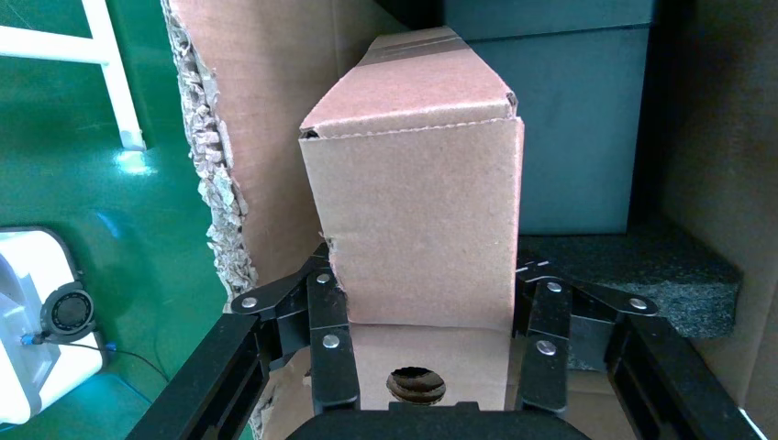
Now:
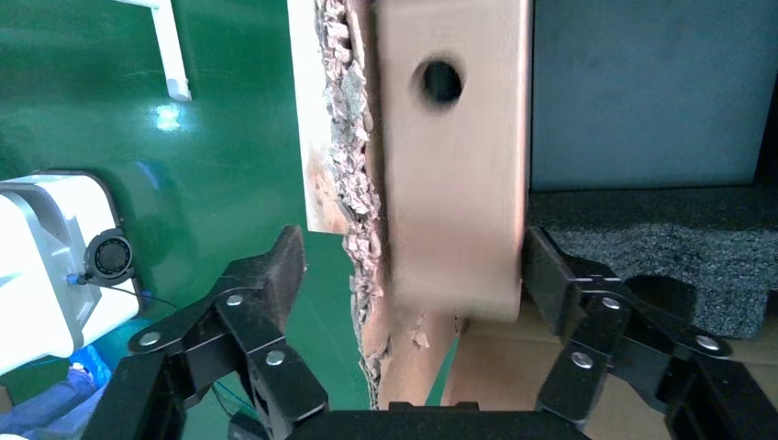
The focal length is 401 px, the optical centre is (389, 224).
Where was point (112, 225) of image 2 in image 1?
[70, 278]
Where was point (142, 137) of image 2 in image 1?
[99, 189]
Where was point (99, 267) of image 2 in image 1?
[57, 323]
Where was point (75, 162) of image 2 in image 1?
[29, 218]
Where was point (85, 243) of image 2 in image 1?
[41, 300]
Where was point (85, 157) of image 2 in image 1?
[40, 211]
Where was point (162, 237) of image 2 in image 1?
[125, 287]
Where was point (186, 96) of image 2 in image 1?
[141, 146]
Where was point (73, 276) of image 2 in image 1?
[29, 336]
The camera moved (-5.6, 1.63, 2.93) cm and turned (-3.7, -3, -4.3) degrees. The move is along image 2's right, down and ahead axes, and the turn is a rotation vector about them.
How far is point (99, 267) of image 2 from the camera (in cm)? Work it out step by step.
Same point in image 1: (57, 323)
Lens distortion: small
Without the rotation = (57, 323) rotated by (3.7, 3, 4.3) degrees = (89, 270)
Parallax in x = 89 - 99 = -10 px
Pixels from centre = 89 - 389 = -300 px
Depth = (focal length · move right - pixels from centre · move ahead) / parallax = (401 · (-5.6) - (-300) · 2.93) / (-10) = (-2245.6 - (-879)) / (-10) = -1366.6 / (-10) = 136.7 cm
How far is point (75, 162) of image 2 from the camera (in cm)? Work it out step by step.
Same point in image 1: (29, 218)
Lens distortion: small
Without the rotation = (29, 218) rotated by (3.7, 3, 4.3) degrees = (66, 168)
Parallax in x = 66 - 75 = -9 px, too small to triangulate
Depth ≈ 143.9 cm
